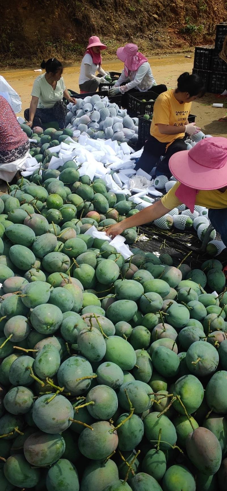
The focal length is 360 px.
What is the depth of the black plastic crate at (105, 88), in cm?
644.5
